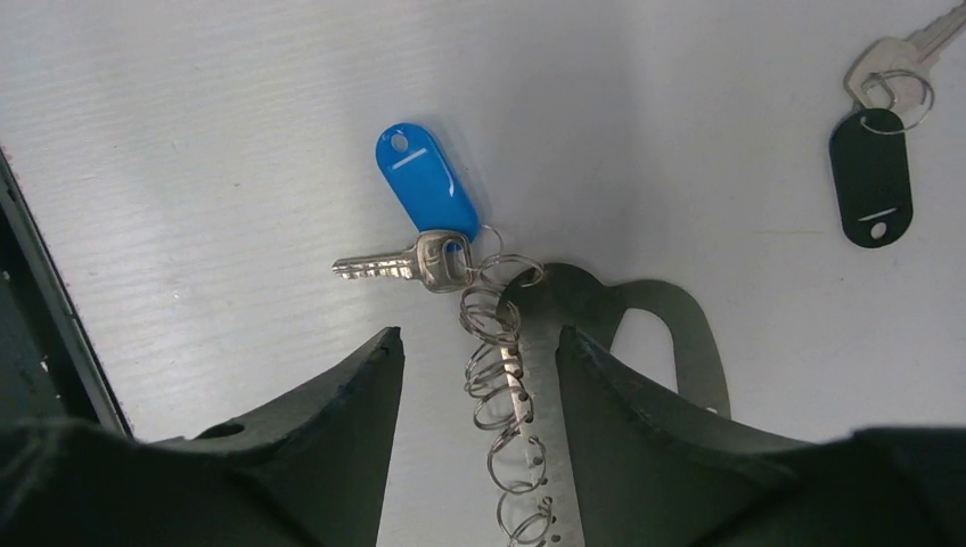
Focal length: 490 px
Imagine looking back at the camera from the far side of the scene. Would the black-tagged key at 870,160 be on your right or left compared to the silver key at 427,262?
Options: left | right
left
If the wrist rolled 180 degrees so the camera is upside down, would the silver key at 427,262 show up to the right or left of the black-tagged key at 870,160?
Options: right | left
right
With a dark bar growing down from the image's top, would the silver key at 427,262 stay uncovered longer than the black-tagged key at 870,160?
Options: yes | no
yes
